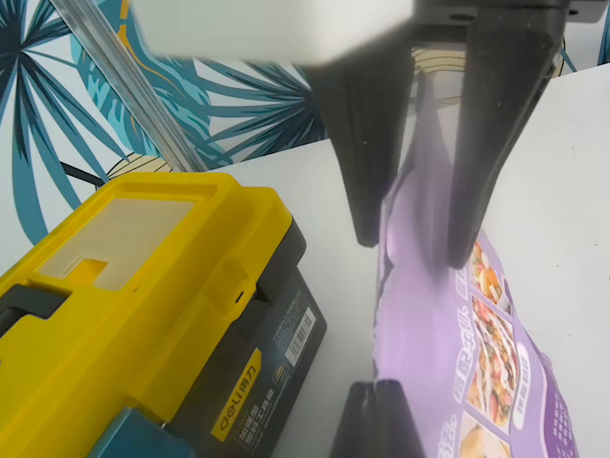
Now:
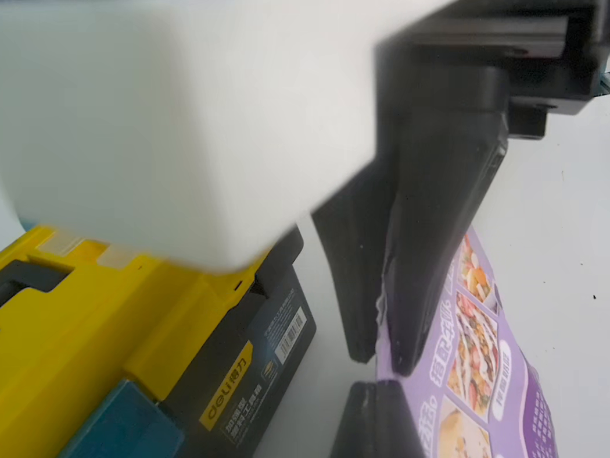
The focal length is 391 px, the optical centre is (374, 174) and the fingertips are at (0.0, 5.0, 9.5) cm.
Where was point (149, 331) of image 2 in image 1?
[149, 354]
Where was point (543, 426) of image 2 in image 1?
[563, 428]
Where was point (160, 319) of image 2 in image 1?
[159, 342]
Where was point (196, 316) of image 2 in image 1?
[197, 334]
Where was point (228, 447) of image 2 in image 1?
[242, 457]
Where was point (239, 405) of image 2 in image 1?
[252, 413]
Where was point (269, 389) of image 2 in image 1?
[281, 393]
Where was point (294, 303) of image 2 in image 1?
[301, 304]
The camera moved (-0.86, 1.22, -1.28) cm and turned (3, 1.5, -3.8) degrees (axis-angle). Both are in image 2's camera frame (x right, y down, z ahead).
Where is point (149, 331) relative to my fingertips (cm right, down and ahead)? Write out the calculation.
In image 1: (149, 354)
Lens distortion: small
Corrected for the turn = (149, 354) rotated by (-3, -1.5, 3.8) degrees = (117, 366)
Shift in y = 366 - 331 = 35 px
Pixels from centre = 366 - 174 = 192 px
Depth = (focal length * move down - pixels from centre * move ahead) / shift = (391 * 1.22 - 192 * (-1.28)) / 35 = (477.02 - (-245.76)) / 35 = 722.78 / 35 = 20.7 cm
Right of the camera ≈ -11.9 cm
Down from the camera ≈ 7.8 cm
Offset = (right, down, depth) - fingertips = (-11.9, 7.8, 20.7) - (0.0, 5.0, 9.5) = (-11.9, 2.8, 11.2) cm
If I closed now, would that point be between the fingertips? no
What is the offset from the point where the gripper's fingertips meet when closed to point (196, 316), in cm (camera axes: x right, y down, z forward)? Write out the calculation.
In image 1: (197, 334)
Lens distortion: small
Corrected for the turn = (197, 334) rotated by (-3, -1.5, 3.8) degrees = (169, 348)
Shift in y = 348 - 316 = 32 px
Pixels from centre = 348 - 174 = 174 px
Depth = (focal length * move down - pixels from centre * move ahead) / shift = (391 * 1.22 - 174 * (-1.28)) / 32 = (477.02 - (-222.72)) / 32 = 699.74 / 32 = 21.9 cm
Right of the camera ≈ -10.0 cm
Down from the camera ≈ 7.5 cm
Offset = (right, down, depth) - fingertips = (-10.0, 7.5, 21.9) - (0.0, 5.0, 9.5) = (-10.0, 2.5, 12.4) cm
If I closed now, would that point be between the fingertips? no
